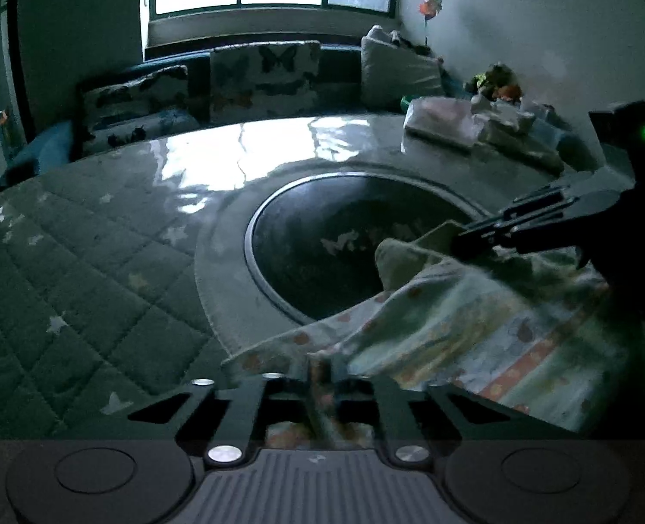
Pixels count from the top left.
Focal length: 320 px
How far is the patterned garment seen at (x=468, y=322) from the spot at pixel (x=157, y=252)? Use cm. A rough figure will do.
24 cm.
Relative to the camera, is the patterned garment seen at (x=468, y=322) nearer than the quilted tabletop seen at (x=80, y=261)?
Yes.
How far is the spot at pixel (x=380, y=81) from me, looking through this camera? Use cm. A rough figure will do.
170 cm.
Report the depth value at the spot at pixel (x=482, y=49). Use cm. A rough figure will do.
164 cm.
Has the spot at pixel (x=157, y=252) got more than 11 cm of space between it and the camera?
Yes.
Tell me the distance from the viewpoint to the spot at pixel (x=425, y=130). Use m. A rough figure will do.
0.48 m.
